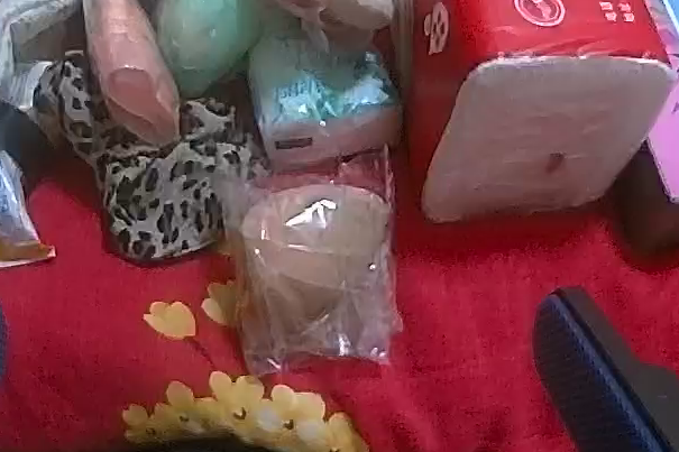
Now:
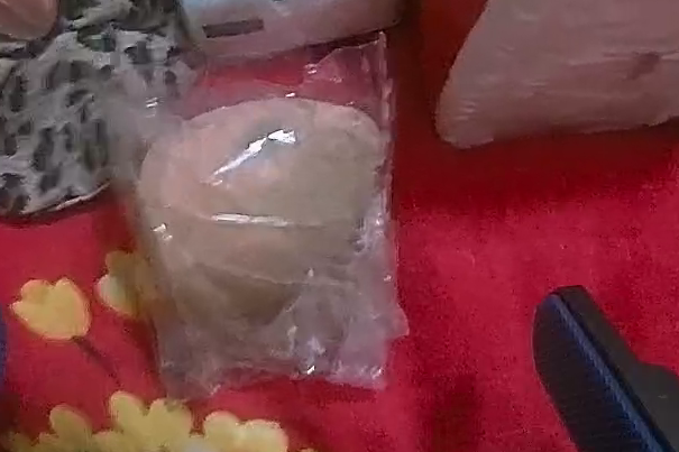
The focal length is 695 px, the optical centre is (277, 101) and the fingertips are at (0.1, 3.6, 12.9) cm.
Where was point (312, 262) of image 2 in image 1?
[345, 278]
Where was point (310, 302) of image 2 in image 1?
[344, 303]
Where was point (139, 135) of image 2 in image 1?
[245, 201]
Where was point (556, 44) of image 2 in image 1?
[490, 151]
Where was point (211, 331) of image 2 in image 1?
[282, 324]
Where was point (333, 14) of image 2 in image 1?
[357, 135]
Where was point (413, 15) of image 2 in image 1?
[406, 135]
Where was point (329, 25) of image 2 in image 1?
[353, 142]
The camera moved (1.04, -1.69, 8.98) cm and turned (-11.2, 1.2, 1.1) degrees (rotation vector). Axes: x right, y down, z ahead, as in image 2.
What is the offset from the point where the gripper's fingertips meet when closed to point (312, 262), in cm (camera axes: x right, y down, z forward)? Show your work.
In image 1: (345, 278)
Lens distortion: small
With the camera's turn undone = (345, 278) rotated by (11.2, -1.2, -1.1) degrees = (331, 137)
Parallax in y = 137 - 262 = -125 px
Pixels from centre = 137 - 101 = 36 px
Depth = (focal length * move down - pixels from centre * move ahead) / parallax = (695 * (-1.69) - 36 * 8.98) / (-125) = (-1174.55 - 323.28) / (-125) = -1497.83 / (-125) = 12.0 cm
Right of the camera = (x - centre x) * depth / focal length = (312 - 277) * 12.0 / 695 = 0.6 cm
Down from the camera = (y - centre y) * depth / focal length = (262 - 101) * 12.0 / 695 = 2.8 cm
Offset = (right, down, depth) - fingertips = (0.6, 2.8, 12.0) - (0.1, 3.6, 12.9) = (0.5, -0.8, -0.9) cm
Between the fingers? maybe
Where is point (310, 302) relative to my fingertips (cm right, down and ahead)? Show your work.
In image 1: (344, 303)
Lens distortion: small
With the camera's turn undone = (344, 303) rotated by (11.2, -1.2, -1.1) degrees = (330, 161)
Parallax in y = 161 - 302 = -141 px
Pixels from centre = 161 - 101 = 60 px
Depth = (focal length * move down - pixels from centre * move ahead) / parallax = (695 * (-1.69) - 60 * 8.98) / (-141) = (-1174.55 - 538.8) / (-141) = -1713.35 / (-141) = 12.2 cm
Right of the camera = (x - centre x) * depth / focal length = (310 - 277) * 12.2 / 695 = 0.6 cm
Down from the camera = (y - centre y) * depth / focal length = (302 - 101) * 12.2 / 695 = 3.5 cm
Offset = (right, down, depth) - fingertips = (0.6, 3.5, 12.2) - (0.1, 3.6, 12.9) = (0.5, -0.1, -0.7) cm
Between the fingers? yes
